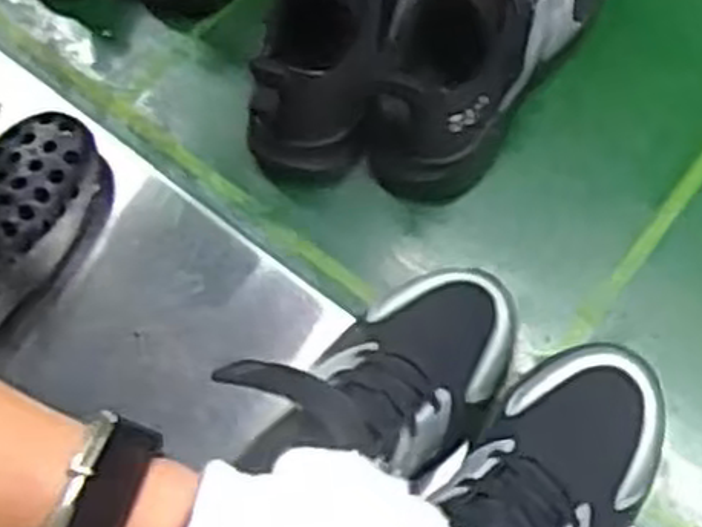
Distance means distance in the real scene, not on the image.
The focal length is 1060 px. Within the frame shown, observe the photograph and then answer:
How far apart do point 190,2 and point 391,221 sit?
8.56 inches

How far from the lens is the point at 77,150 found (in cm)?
66.7

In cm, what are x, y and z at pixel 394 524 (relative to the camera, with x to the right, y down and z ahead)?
(1.9, 10.7, 44.4)

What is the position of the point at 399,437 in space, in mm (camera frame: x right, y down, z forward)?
(26, 89, 552)

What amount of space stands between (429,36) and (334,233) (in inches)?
6.02

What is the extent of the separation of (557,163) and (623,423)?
0.216 metres

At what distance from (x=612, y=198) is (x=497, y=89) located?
0.110 m

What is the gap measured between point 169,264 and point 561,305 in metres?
0.250

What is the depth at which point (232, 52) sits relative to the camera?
76.3 centimetres

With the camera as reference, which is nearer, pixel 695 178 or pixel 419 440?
pixel 419 440

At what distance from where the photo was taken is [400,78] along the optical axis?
62.1cm

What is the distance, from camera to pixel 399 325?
59.9cm

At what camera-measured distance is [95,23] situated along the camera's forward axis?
0.784 meters

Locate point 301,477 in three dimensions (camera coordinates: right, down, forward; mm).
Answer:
(-20, 89, 458)

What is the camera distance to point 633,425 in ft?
1.738

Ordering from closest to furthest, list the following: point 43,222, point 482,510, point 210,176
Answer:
1. point 482,510
2. point 43,222
3. point 210,176

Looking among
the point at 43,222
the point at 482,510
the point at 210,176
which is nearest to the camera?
the point at 482,510

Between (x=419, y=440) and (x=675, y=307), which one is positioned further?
(x=675, y=307)

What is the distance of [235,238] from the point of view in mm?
675

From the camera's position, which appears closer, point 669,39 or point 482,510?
point 482,510

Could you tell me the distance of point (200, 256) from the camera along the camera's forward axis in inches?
26.70

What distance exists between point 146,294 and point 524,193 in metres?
0.250

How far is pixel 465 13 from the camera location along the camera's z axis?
1.984 feet
